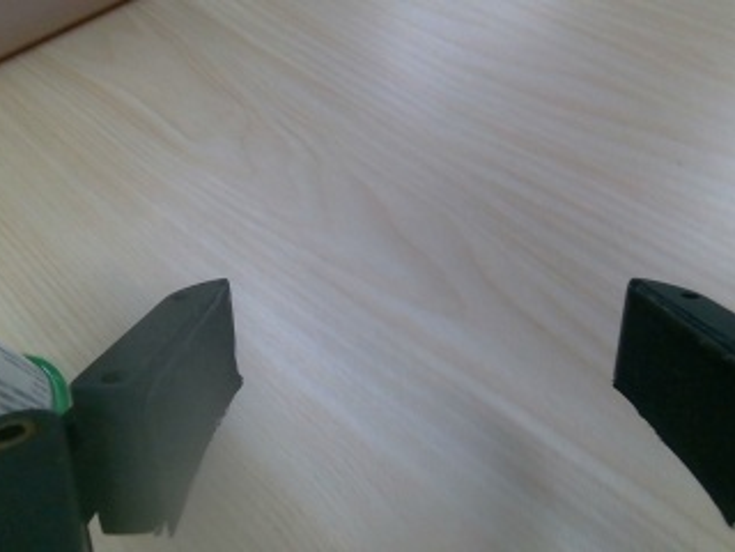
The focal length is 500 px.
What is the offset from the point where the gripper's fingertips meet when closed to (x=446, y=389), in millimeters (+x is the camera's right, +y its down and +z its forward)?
(12, 27, 36)

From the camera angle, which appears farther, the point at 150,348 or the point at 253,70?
the point at 253,70

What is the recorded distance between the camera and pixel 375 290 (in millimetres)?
166

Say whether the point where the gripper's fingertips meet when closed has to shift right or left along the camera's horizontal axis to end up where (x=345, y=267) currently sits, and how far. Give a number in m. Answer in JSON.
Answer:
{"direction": "left", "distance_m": 0.019}

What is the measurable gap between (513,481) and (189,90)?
0.654 feet

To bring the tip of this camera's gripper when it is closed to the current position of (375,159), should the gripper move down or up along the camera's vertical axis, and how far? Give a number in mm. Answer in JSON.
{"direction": "up", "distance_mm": 52}

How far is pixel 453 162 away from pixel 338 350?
0.09m

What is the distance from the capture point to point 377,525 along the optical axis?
0.424 feet

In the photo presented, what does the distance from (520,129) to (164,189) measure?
0.471 ft

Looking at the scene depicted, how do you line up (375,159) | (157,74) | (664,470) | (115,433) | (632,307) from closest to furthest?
(115,433)
(632,307)
(664,470)
(375,159)
(157,74)

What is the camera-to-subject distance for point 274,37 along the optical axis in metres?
0.24

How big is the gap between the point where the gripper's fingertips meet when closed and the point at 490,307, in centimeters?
5.7

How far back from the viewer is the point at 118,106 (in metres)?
0.21

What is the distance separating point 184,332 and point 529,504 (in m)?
0.10

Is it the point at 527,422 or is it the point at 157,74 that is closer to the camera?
the point at 527,422

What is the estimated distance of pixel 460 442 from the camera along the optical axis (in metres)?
0.14

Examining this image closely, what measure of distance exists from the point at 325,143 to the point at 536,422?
0.13 metres

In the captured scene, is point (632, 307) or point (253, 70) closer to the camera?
point (632, 307)

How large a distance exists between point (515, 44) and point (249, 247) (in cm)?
16.1

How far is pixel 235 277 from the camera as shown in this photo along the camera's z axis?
16.9 centimetres

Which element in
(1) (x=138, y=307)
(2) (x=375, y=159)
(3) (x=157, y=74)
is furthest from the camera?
(3) (x=157, y=74)

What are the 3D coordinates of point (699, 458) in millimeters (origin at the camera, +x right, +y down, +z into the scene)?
(51, 28, 75)

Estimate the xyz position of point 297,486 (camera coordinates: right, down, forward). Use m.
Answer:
(-0.019, 0.057, 0.134)

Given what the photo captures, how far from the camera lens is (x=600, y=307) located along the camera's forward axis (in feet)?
0.53

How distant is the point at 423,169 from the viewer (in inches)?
7.65

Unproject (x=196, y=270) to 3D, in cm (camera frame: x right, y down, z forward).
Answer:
(-5.8, -0.2, 17.1)

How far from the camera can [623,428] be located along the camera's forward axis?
0.14 metres
